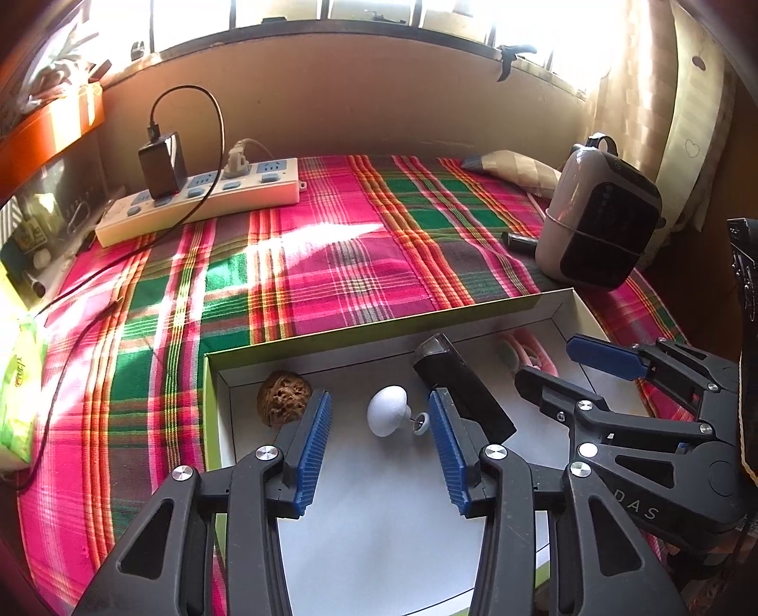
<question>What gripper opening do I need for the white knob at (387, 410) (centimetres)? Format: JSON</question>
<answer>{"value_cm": 2.3}</answer>
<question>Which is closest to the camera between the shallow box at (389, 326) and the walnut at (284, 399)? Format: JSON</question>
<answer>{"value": "walnut"}</answer>
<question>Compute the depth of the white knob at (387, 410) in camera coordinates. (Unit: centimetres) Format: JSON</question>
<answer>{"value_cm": 12.9}</answer>
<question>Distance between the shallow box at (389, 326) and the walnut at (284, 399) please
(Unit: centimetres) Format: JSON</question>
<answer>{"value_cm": 6.3}</answer>
